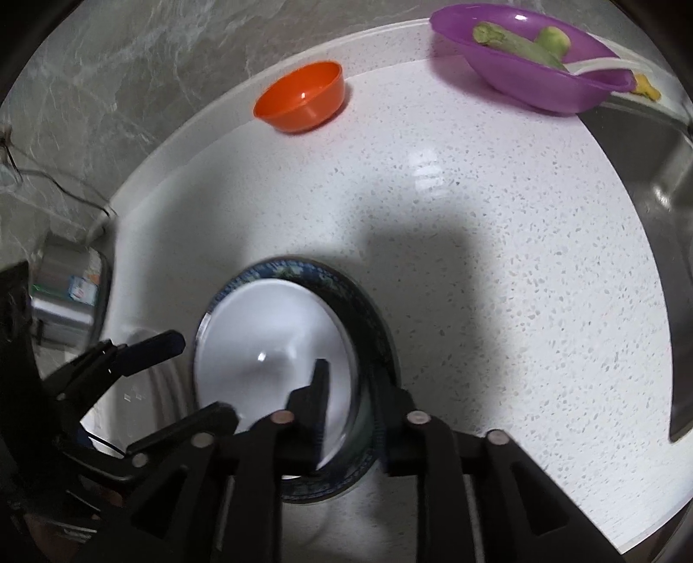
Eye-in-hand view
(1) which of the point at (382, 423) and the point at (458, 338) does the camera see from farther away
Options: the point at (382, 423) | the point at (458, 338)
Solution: the point at (458, 338)
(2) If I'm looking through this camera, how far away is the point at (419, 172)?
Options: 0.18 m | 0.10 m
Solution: 0.18 m
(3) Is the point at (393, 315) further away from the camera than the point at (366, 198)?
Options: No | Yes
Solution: No
